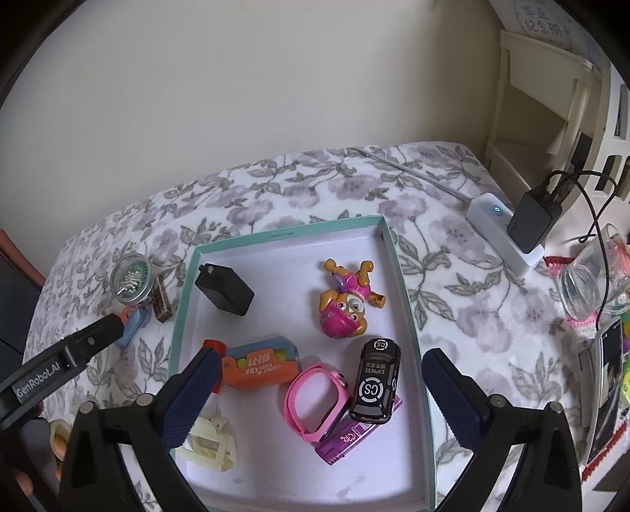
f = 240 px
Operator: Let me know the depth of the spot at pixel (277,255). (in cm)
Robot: Somewhere near 28.2 cm.
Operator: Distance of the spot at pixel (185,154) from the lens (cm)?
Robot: Estimated at 39.7 cm.
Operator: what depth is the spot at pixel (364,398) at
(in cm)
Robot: Around 15.5 cm.
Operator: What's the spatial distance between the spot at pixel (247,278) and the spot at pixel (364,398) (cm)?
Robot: It comes to 18.5 cm.
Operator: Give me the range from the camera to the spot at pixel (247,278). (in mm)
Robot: 272 mm.
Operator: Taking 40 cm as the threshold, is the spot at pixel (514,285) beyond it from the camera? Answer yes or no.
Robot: no
